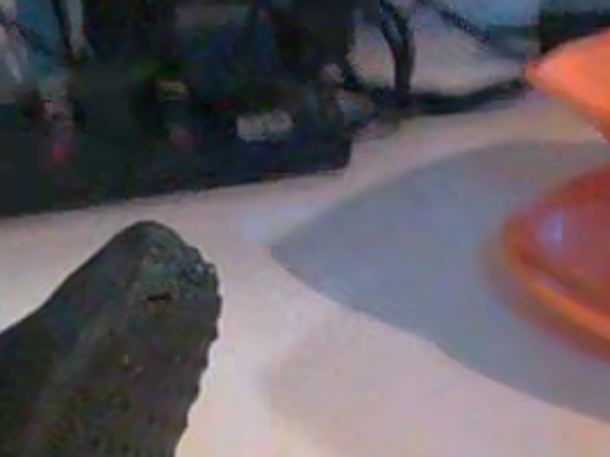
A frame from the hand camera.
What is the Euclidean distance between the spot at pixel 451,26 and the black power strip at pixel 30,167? Approx. 31.6 cm
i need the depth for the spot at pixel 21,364 Approx. 7.6 cm
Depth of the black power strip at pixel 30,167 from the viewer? Approx. 40.8 cm
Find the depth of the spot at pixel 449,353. Approx. 25.9 cm
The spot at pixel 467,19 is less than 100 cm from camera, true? Yes
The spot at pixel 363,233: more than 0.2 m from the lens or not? Yes
